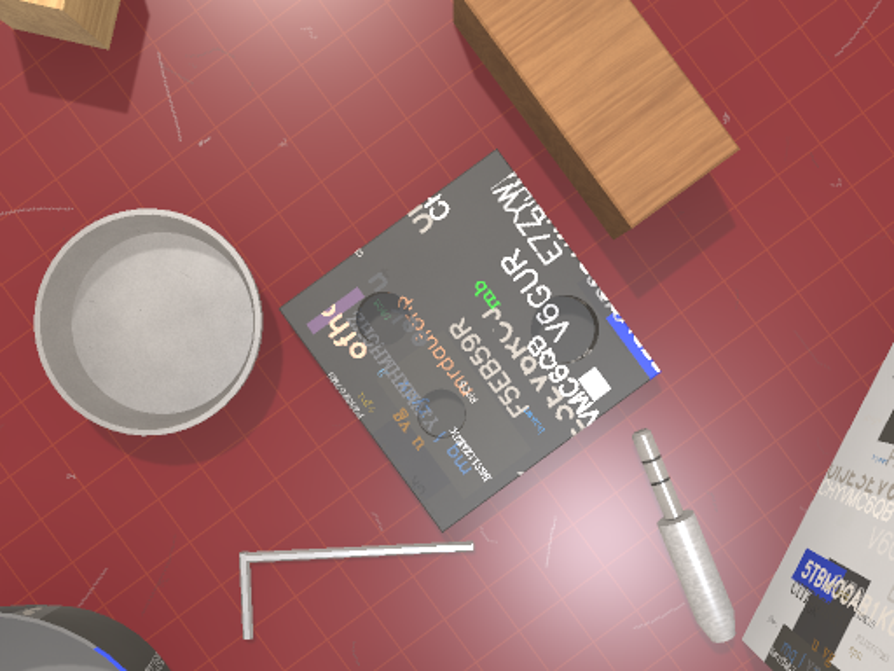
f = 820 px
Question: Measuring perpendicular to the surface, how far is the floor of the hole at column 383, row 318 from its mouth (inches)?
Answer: 0.4

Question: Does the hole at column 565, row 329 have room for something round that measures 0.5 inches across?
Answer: Yes.

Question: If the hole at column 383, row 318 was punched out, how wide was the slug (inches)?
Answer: 0.7

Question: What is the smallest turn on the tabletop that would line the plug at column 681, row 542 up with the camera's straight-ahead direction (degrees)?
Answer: 21

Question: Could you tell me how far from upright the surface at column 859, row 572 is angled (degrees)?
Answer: 0

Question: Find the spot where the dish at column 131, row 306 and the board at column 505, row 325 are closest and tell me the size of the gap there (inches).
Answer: 0.2

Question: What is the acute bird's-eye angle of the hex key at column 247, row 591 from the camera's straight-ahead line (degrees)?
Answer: 88

